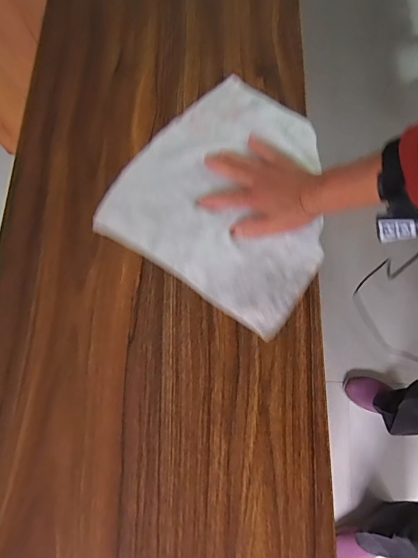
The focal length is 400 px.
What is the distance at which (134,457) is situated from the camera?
44.1 centimetres

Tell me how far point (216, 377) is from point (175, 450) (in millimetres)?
90

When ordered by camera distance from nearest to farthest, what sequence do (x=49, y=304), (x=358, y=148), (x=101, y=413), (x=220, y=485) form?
(x=220, y=485)
(x=101, y=413)
(x=49, y=304)
(x=358, y=148)

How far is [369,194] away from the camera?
1.400 feet

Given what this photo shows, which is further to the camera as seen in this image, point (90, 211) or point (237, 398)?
point (90, 211)

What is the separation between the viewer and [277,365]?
45.8 cm

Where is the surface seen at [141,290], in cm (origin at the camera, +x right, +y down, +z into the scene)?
(-8.1, 1.5, 50.9)

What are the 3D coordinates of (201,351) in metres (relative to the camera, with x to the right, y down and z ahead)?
(-0.007, 0.086, 0.473)

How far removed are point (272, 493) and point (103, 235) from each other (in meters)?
0.369

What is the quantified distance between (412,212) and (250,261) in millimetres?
196

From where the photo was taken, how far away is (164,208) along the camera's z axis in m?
0.536

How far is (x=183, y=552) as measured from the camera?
402 millimetres

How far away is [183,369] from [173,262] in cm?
13.2

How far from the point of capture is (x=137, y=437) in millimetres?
448

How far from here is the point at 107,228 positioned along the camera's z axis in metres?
0.535

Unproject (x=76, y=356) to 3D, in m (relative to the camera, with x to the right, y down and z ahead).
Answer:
(-0.151, 0.091, 0.485)

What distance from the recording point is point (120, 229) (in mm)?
531

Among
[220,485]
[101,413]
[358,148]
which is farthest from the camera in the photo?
[358,148]

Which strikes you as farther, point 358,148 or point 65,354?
point 358,148

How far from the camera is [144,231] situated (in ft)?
1.726

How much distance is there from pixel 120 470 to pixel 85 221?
0.307m

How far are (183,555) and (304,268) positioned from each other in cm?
33.8
